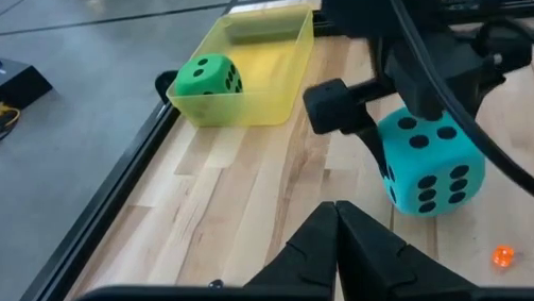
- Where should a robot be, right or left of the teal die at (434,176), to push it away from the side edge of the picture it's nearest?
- Right.
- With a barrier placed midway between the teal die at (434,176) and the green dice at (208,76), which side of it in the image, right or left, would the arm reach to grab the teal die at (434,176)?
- Right.
